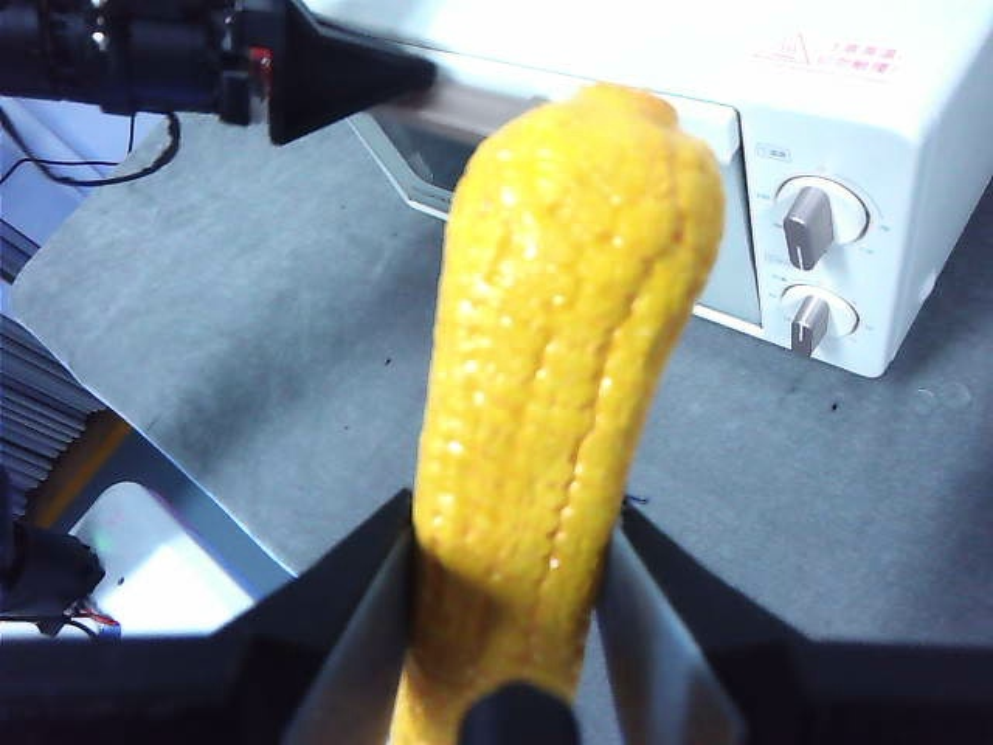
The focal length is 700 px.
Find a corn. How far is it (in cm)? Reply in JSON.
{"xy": [587, 218], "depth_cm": 8.7}
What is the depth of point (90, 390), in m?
0.64
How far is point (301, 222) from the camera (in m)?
0.65
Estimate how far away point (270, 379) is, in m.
0.56
